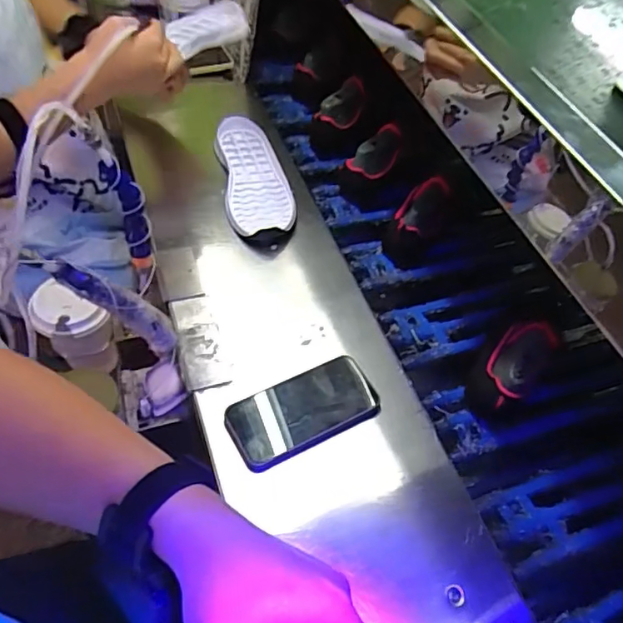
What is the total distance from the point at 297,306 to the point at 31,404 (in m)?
0.40

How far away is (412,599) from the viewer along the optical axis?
497mm

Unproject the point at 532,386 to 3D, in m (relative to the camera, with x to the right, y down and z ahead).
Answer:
(0.311, 0.104, 0.730)

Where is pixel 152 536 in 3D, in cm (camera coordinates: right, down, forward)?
(-8.8, 12.8, 32.0)

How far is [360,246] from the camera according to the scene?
0.88 m

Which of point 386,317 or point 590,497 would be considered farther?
point 386,317

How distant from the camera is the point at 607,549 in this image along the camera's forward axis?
583 millimetres

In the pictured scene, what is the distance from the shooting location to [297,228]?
832mm

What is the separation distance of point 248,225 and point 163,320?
0.23m

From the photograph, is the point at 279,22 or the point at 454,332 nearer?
the point at 454,332

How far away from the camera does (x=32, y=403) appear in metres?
0.37

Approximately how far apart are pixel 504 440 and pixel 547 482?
2.79 inches

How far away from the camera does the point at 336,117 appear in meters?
0.97

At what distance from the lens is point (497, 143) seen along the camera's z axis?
1066 mm

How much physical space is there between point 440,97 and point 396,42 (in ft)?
0.65

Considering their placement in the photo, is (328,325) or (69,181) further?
(69,181)

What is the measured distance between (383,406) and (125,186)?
396 millimetres

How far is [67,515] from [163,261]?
1.466 feet

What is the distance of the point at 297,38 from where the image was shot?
1.22 metres

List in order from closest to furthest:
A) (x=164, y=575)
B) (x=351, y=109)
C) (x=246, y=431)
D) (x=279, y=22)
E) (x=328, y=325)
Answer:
(x=164, y=575) < (x=246, y=431) < (x=328, y=325) < (x=351, y=109) < (x=279, y=22)

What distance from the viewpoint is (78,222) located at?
938 mm

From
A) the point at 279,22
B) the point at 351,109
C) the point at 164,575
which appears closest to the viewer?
the point at 164,575

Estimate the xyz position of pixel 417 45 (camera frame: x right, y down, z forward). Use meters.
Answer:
(0.175, -0.423, 0.875)
